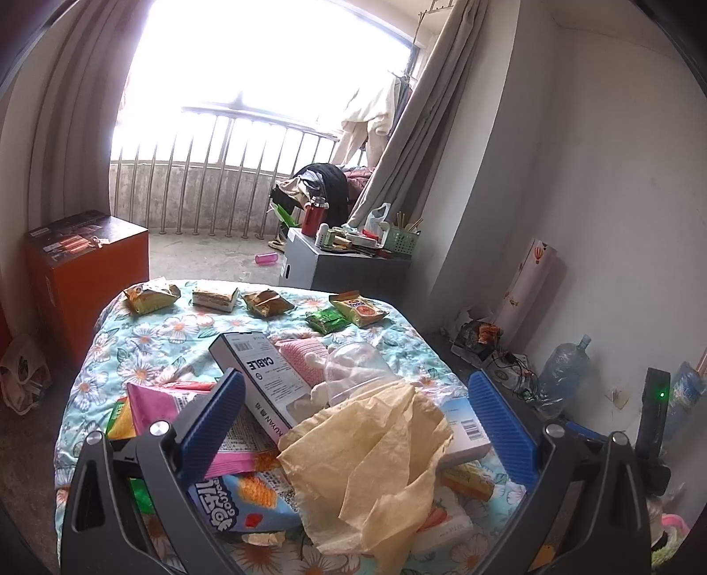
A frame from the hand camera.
I need the actual distance from the floral bed located at [145, 341] to pixel [414, 459], not the on-screen one. Use millimeters. A rough figure will do. -> 354
Is the crumpled tan paper bag located at [376, 460] set back farther from the camera than the floral bed located at [145, 341]? Answer yes or no. -> No.
Tell me which of pixel [216, 230] and pixel [561, 316] is more distant from the lens. -> pixel [216, 230]
